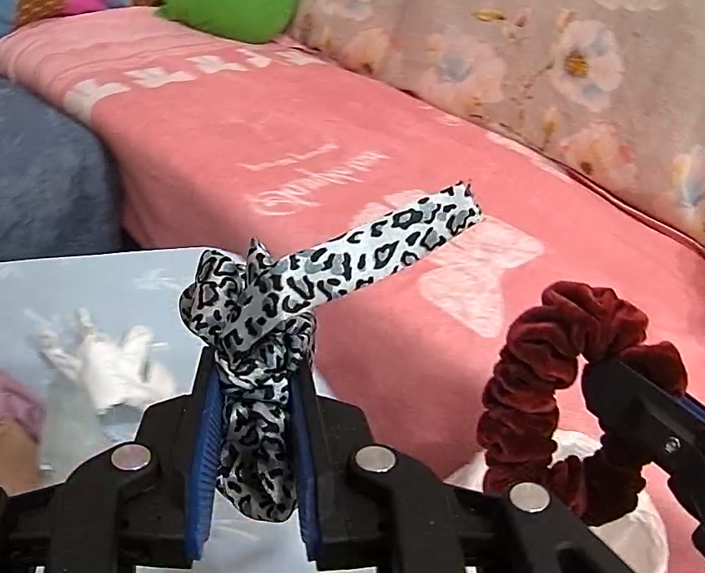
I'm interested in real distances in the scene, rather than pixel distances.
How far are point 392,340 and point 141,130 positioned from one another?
44.7 cm

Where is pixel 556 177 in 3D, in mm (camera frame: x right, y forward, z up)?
(424, 950, 208)

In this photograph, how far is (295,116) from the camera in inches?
31.50

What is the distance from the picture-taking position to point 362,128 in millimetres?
838

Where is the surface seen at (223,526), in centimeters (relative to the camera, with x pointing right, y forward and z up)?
(-8.4, 32.2, -17.4)

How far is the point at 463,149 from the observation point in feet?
2.952

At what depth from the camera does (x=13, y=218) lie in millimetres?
571

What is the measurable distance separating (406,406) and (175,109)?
530mm

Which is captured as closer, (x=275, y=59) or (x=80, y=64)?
(x=80, y=64)

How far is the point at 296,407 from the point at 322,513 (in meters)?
0.029

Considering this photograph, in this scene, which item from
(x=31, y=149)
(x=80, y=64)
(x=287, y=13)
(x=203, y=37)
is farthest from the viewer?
(x=287, y=13)

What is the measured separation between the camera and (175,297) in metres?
0.475

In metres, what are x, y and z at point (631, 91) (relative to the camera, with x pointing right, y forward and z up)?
(0.571, 0.830, 0.356)

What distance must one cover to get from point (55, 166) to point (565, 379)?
0.713m

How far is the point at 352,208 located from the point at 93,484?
0.568 meters

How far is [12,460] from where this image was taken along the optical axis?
0.783 feet

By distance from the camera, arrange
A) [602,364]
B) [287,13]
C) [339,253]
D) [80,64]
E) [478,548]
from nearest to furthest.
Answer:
[478,548] → [339,253] → [602,364] → [80,64] → [287,13]

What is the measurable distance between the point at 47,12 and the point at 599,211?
1178mm

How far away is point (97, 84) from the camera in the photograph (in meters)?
0.684

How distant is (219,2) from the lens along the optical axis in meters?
1.011

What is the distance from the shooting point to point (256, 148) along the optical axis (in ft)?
2.191

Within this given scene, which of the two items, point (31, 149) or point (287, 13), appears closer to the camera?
point (31, 149)

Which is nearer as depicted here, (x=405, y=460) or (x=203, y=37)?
(x=405, y=460)
